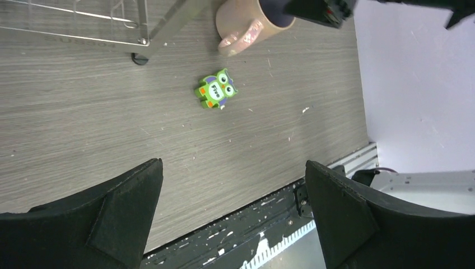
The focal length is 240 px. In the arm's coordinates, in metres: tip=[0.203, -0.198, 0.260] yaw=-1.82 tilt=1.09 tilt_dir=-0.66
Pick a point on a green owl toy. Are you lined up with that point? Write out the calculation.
Green owl toy: at (217, 89)
Spot straight below the gripper: (132, 158)
Offset right in the picture ≈ 0.126 m
Offset up in the picture ≈ 0.117 m
Picture right, in the arm's axes = (cos(yaw), sin(yaw)) = (cos(-1.82), sin(-1.82)) = (-0.247, -0.969)
Picture up, in the arm's axes = (-sin(yaw), cos(yaw)) = (0.969, -0.247)
Move = offset right × picture right + offset up × picture up = 0.126 × (-0.247, -0.969) + 0.117 × (0.969, -0.247) = (0.082, -0.151) m
Target = tip + move = (0.203, -0.198) + (0.082, -0.151) = (0.285, -0.349) m
Distance to move = √(0.082² + (-0.151)²) = 0.172 m
Lined up (within 0.02 m)? 0.172 ≥ 0.02, so no
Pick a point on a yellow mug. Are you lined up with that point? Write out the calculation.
Yellow mug: at (251, 19)
Spot straight below the gripper: (132, 158)
Offset right in the picture ≈ 0.134 m
Offset up in the picture ≈ 0.206 m
Picture right, in the arm's axes = (cos(yaw), sin(yaw)) = (cos(-1.82), sin(-1.82)) = (-0.247, -0.969)
Picture up, in the arm's axes = (-sin(yaw), cos(yaw)) = (0.969, -0.247)
Move = offset right × picture right + offset up × picture up = 0.134 × (-0.247, -0.969) + 0.206 × (0.969, -0.247) = (0.167, -0.181) m
Target = tip + move = (0.203, -0.198) + (0.167, -0.181) = (0.370, -0.379) m
Distance to move = √(0.167² + (-0.181)²) = 0.246 m
Lined up (within 0.02 m)? 0.246 ≥ 0.02, so no
